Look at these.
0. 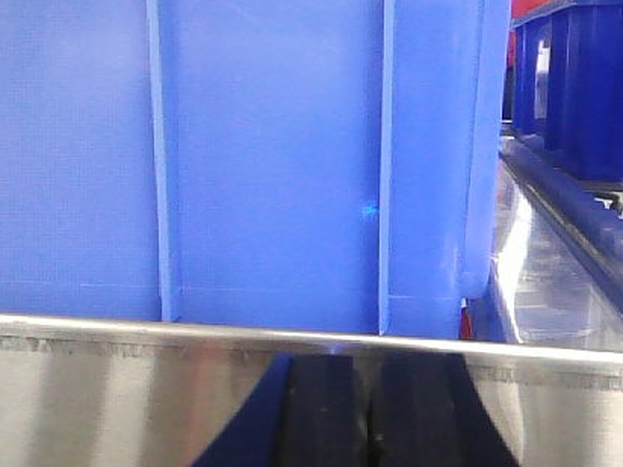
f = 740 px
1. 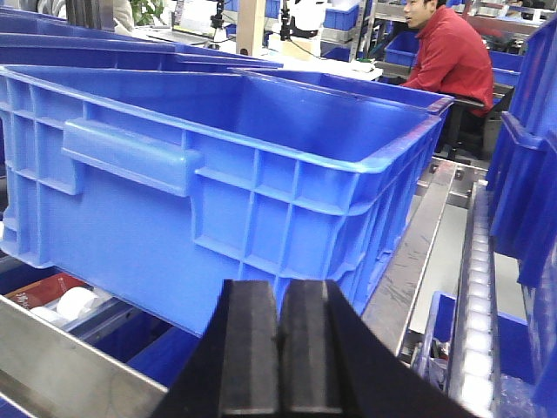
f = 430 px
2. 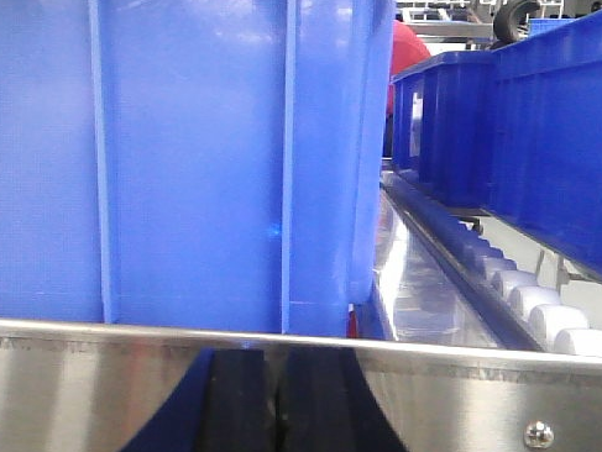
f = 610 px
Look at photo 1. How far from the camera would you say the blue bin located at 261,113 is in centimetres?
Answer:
I'd estimate 68.7 cm.
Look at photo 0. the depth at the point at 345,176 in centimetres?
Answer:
Approximately 22.6 cm.
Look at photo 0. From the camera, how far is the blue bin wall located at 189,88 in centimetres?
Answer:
Around 21.1 cm.
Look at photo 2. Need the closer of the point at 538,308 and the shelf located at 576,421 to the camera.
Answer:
The shelf located at 576,421 is closest.
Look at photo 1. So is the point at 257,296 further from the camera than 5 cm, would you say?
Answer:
Yes.
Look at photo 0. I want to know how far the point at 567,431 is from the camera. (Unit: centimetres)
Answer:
It's 22.3 cm away.
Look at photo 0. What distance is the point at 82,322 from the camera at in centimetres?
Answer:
The depth is 23.0 cm.
